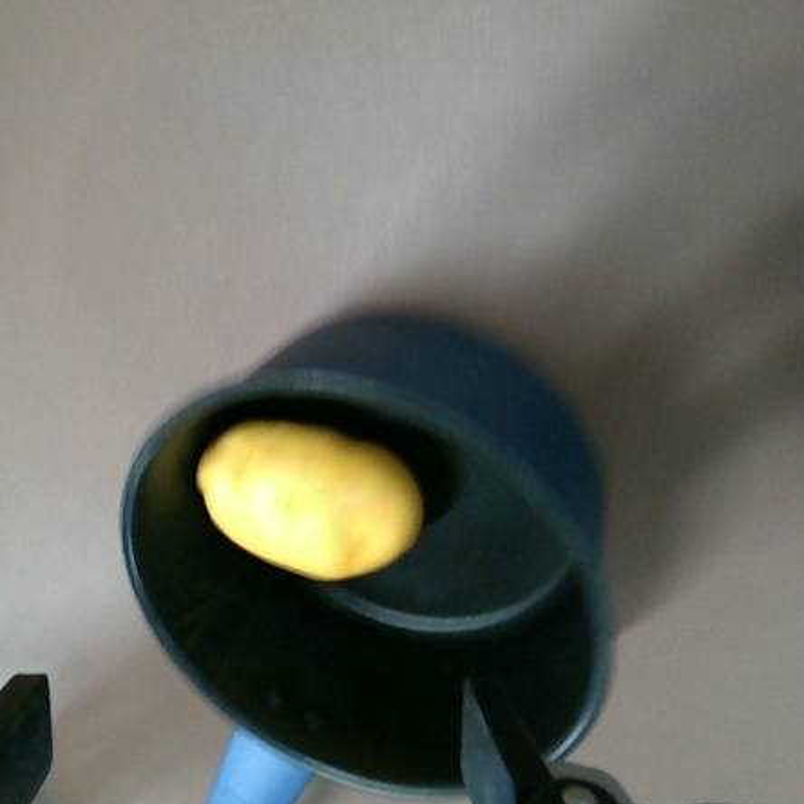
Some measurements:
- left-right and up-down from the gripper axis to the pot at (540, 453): right by 3.1 inches and up by 2.0 inches
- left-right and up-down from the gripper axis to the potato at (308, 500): right by 0.5 inches and up by 1.2 inches
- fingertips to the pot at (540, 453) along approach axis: 1.8 inches
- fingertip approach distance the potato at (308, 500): 2.8 inches
